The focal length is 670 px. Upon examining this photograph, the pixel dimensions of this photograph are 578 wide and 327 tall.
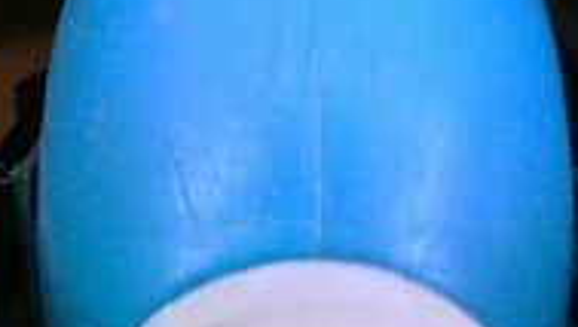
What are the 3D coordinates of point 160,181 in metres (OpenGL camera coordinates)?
(-0.012, -0.002, -0.063)

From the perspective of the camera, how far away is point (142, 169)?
0.064 meters

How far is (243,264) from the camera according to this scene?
2.44 inches

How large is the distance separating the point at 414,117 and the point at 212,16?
0.072 ft

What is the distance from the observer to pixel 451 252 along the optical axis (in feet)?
0.216

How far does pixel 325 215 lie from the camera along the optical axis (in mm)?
62

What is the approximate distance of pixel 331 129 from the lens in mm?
63

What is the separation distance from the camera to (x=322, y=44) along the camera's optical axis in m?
0.064

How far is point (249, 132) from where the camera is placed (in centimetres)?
6.2

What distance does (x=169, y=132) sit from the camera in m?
0.063

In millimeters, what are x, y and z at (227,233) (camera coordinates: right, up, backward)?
(-6, -6, -62)

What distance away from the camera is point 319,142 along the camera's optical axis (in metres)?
0.063

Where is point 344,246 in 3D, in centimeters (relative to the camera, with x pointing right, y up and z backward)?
(0.5, -0.7, -6.3)
